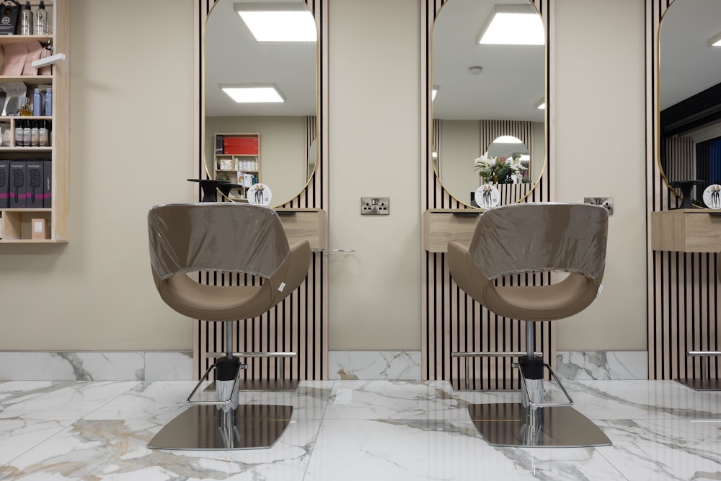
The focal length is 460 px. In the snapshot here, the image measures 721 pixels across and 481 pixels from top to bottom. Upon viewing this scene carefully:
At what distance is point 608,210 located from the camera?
2822mm

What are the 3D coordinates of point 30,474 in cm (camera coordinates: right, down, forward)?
(-117, 83, 163)

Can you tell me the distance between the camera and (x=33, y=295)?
2852 millimetres

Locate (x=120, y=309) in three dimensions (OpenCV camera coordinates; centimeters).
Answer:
(-149, 42, 286)

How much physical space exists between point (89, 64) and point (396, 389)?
272 cm

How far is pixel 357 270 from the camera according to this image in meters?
2.85

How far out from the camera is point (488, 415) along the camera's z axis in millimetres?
2162

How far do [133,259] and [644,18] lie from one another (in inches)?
138

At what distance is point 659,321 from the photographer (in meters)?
2.80

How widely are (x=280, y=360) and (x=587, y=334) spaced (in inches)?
73.8

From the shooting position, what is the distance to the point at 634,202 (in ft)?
9.29

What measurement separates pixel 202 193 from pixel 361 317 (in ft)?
4.05

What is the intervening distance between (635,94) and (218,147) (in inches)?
102

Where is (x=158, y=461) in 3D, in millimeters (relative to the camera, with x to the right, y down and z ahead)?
(-765, 834, 1741)

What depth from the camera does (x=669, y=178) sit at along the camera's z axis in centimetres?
281

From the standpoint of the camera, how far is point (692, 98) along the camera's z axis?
9.24 ft

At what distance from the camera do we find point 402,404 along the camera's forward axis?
238 cm

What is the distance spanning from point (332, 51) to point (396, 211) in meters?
1.07
